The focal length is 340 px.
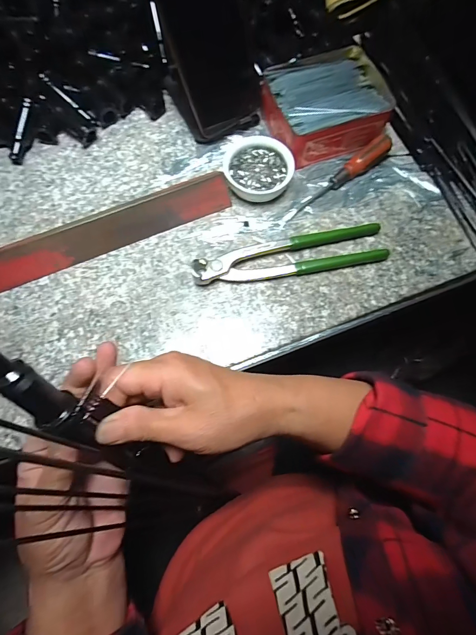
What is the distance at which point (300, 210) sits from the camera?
1.216 ft

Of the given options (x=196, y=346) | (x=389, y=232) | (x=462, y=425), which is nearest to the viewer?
(x=462, y=425)

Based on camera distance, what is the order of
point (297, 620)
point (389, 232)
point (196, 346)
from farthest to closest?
1. point (389, 232)
2. point (196, 346)
3. point (297, 620)

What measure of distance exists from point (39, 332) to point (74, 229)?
0.351 ft

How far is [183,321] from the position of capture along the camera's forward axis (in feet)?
1.096

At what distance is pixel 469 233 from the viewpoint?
369mm

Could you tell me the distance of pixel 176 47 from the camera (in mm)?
323

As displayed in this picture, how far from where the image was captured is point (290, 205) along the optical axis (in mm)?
373

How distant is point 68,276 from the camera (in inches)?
13.72

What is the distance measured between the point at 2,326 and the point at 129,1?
1.253ft

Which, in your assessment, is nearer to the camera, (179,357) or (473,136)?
(179,357)

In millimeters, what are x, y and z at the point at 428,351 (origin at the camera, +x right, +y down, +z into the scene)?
(448, 80, 802)

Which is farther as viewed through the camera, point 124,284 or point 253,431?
point 124,284

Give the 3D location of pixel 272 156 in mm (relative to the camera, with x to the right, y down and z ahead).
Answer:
(38, -180, 379)

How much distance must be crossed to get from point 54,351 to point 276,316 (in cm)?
21.5

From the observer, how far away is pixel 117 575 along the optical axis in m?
0.244

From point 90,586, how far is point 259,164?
401 millimetres

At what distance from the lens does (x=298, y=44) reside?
16.57 inches

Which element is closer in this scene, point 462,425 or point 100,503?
point 100,503

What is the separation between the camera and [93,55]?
1.273 feet

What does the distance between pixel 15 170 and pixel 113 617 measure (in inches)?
17.33

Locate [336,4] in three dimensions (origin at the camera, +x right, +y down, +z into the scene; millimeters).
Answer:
(124, -395, 429)

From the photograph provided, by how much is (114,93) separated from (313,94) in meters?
0.229
